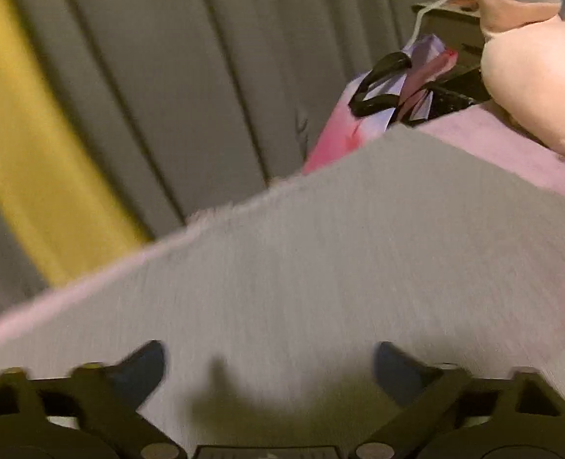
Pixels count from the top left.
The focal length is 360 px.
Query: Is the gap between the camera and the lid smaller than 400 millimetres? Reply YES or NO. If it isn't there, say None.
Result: None
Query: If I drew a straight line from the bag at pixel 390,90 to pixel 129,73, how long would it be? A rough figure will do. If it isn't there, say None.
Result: 630 millimetres
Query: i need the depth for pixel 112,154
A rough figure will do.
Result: 880 millimetres
